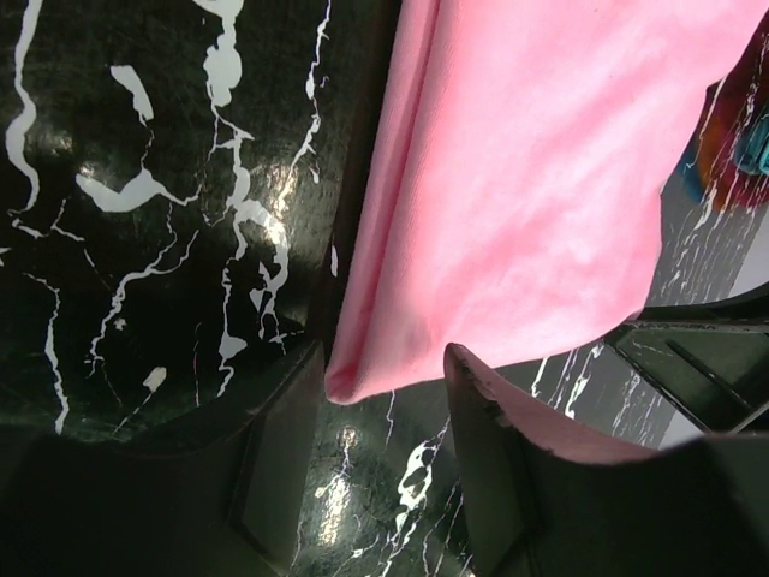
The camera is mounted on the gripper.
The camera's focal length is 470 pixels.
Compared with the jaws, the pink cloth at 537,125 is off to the right.
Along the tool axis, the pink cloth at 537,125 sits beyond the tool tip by 69 mm.
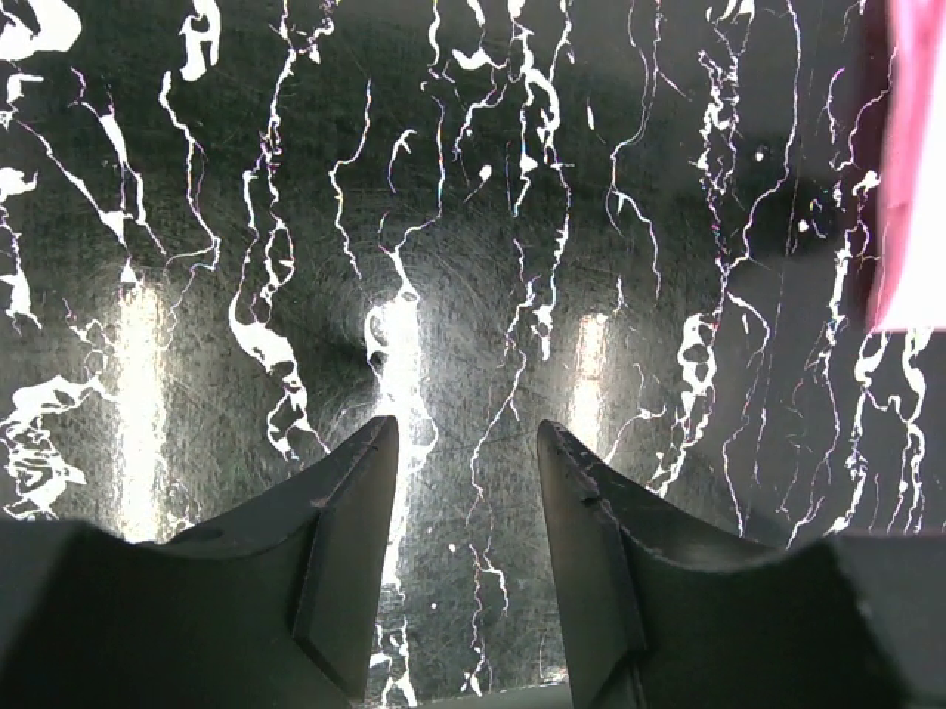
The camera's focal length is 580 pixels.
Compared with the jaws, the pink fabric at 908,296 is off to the right.
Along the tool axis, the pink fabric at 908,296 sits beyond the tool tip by 167 mm.
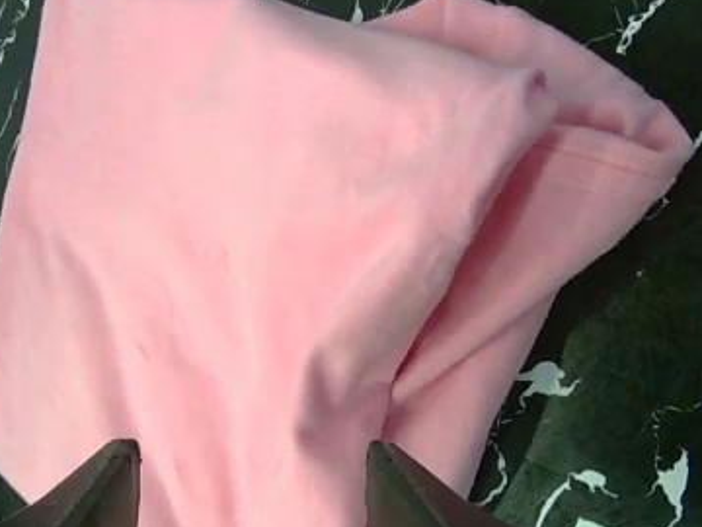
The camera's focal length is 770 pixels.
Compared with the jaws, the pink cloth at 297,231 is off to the right.
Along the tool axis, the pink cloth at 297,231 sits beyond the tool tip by 97 mm.
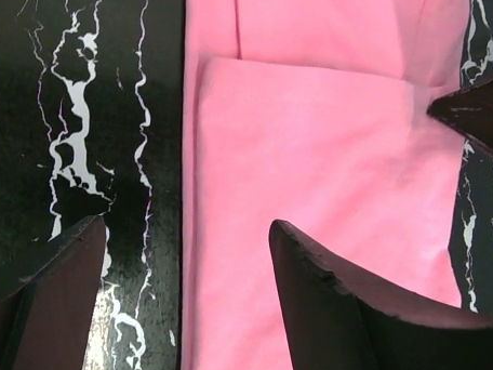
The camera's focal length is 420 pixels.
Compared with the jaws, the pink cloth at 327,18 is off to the right.
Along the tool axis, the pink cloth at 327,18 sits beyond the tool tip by 189 mm.
